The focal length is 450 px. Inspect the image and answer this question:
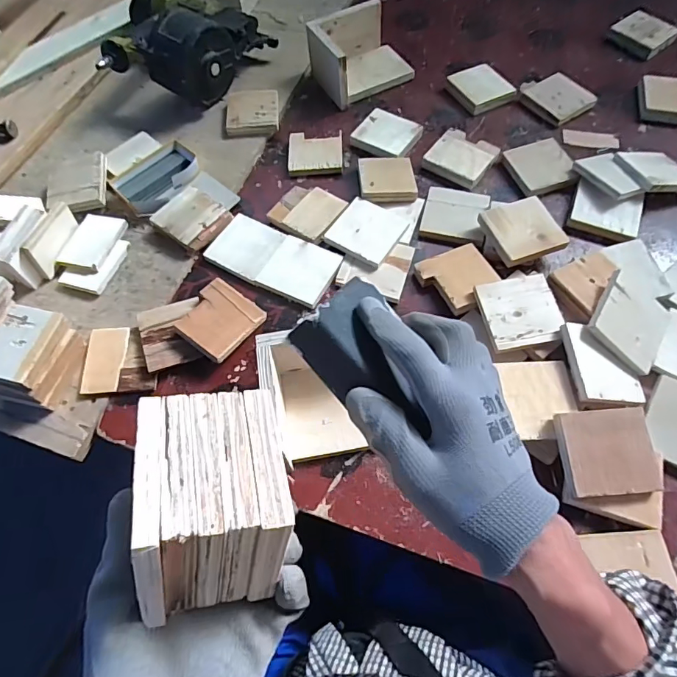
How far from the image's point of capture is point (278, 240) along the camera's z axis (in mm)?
639

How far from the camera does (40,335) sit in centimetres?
51.7

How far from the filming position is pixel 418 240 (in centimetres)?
64.7

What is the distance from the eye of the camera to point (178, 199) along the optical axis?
0.664 meters

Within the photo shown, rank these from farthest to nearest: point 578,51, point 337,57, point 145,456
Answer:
1. point 578,51
2. point 337,57
3. point 145,456

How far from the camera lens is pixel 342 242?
2.046 ft

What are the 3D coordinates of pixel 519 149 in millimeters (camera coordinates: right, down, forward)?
(276, -289, 689)

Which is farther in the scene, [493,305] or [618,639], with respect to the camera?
[493,305]

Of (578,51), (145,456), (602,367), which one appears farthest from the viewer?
(578,51)

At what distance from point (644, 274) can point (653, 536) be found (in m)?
0.318

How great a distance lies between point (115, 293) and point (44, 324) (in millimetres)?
108

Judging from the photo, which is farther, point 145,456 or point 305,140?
point 305,140

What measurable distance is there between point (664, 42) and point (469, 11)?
0.345 meters

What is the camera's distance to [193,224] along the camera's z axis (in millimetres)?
639

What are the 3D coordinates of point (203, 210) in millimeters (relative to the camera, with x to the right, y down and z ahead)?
(-195, -185, 649)

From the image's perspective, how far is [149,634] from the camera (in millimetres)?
247

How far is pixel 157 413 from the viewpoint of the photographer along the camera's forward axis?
254 mm

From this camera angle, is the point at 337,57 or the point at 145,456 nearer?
the point at 145,456

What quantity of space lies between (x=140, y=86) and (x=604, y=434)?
2.982 ft

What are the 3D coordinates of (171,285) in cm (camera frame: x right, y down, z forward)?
(-23.1, -7.4, 62.3)

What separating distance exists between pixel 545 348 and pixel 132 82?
82.7 centimetres

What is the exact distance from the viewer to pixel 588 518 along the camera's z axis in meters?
0.477

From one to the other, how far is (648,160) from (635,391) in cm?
37.3
